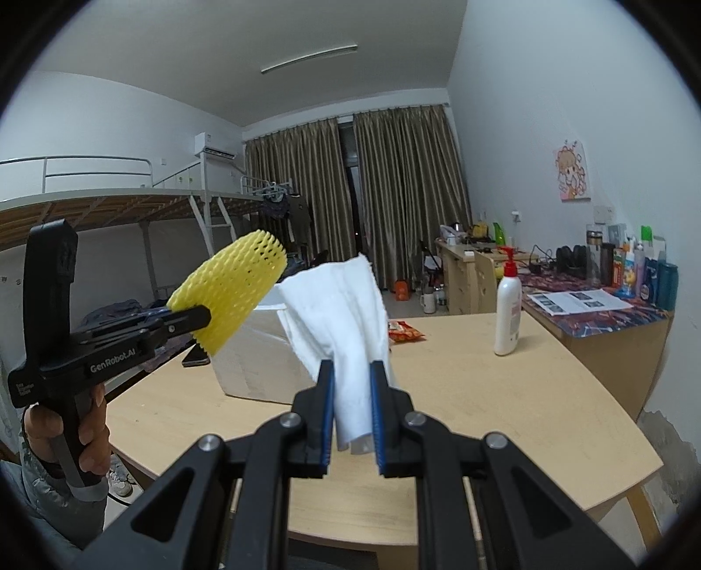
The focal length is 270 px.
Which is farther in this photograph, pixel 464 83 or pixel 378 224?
pixel 378 224

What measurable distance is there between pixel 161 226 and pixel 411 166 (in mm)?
3321

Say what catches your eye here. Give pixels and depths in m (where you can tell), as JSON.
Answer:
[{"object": "white folded tissue", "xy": [346, 319], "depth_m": 0.127}, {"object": "cluttered desk", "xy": [604, 307]}]

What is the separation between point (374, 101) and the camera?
3262mm

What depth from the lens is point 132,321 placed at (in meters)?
0.17

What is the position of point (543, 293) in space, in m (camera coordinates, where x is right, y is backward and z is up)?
(0.655, -0.741, 0.018)

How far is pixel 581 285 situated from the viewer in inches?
29.77

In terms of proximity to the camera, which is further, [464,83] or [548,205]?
[464,83]

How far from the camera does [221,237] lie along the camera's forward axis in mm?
3418

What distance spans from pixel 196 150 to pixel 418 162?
3080 mm

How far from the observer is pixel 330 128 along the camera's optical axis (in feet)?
11.45

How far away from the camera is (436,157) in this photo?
3.31 meters

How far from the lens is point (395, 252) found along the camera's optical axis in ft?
12.21

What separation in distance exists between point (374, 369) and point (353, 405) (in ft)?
0.06

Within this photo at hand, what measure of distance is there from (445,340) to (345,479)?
0.39 meters

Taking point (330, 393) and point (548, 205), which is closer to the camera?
point (330, 393)

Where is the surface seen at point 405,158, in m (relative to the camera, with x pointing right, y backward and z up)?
(0.783, -3.390, 1.993)

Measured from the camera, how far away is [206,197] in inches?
73.76
